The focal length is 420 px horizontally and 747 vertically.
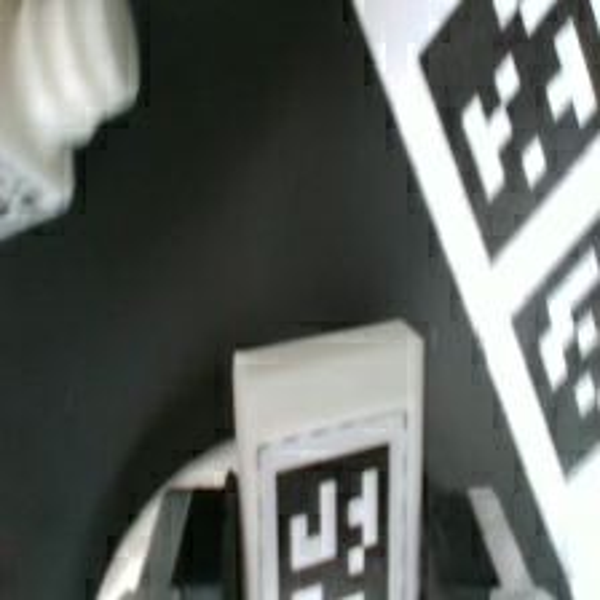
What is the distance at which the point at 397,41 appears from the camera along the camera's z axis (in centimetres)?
13.8

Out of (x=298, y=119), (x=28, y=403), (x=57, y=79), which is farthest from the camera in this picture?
(x=28, y=403)

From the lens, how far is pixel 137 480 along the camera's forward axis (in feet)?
0.568

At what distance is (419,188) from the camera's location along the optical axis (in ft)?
0.483

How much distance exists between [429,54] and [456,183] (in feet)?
0.087

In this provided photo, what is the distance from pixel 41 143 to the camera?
12.4 centimetres

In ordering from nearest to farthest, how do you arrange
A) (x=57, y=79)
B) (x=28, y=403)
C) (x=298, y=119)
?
1. (x=57, y=79)
2. (x=298, y=119)
3. (x=28, y=403)

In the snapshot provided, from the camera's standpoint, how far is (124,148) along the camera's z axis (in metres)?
0.147

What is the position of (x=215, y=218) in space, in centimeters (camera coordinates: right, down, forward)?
(-3.2, -1.5, 15.1)

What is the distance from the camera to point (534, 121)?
142mm

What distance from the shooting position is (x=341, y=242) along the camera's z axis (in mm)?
152

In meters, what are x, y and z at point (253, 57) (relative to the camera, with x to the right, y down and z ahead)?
(-0.017, -0.044, 0.140)

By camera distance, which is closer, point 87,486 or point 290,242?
point 290,242

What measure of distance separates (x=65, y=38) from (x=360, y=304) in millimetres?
103

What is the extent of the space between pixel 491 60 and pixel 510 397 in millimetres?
72

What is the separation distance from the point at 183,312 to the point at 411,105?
9.2 cm

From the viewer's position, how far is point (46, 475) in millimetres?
173

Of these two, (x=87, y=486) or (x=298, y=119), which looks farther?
(x=87, y=486)

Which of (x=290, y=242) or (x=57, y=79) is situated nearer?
(x=57, y=79)

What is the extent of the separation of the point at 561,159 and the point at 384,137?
0.060m

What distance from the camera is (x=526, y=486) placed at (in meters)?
0.170

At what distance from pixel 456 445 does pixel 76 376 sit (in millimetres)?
149

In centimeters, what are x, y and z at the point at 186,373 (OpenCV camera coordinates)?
(-4.6, 1.7, 16.3)
